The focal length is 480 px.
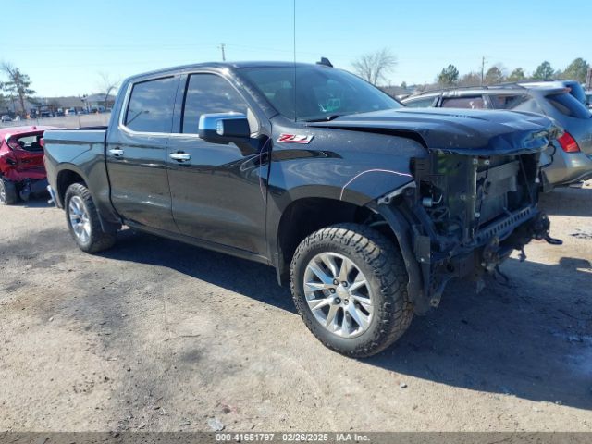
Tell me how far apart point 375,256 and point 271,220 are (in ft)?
2.93

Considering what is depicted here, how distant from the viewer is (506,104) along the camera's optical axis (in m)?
7.04

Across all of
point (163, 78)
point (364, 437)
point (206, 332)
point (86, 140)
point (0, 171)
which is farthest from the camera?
point (0, 171)

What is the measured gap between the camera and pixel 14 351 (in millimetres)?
3643

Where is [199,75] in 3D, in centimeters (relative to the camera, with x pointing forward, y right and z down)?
(411, -82, -125)

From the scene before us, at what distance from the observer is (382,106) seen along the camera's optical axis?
416cm

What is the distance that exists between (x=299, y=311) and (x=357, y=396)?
2.64ft

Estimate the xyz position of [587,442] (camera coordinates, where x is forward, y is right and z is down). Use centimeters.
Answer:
(243, 147, 111)

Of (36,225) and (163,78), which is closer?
(163,78)

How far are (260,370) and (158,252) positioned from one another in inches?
124

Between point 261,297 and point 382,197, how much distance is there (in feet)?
6.29

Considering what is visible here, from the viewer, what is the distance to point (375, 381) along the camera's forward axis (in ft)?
9.96

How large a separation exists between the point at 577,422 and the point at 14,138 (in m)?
10.5

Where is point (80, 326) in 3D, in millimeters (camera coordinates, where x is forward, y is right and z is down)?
(3971, -1768, 863)

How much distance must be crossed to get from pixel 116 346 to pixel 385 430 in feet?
6.92

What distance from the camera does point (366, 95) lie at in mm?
4336

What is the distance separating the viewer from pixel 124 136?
15.8 feet

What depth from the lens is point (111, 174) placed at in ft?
16.6

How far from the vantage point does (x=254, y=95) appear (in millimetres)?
3619

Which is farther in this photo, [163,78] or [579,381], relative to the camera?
[163,78]

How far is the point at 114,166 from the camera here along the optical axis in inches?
195

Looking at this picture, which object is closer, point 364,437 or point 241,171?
point 364,437

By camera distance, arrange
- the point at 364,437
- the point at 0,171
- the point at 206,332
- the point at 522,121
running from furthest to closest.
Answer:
the point at 0,171 → the point at 206,332 → the point at 522,121 → the point at 364,437
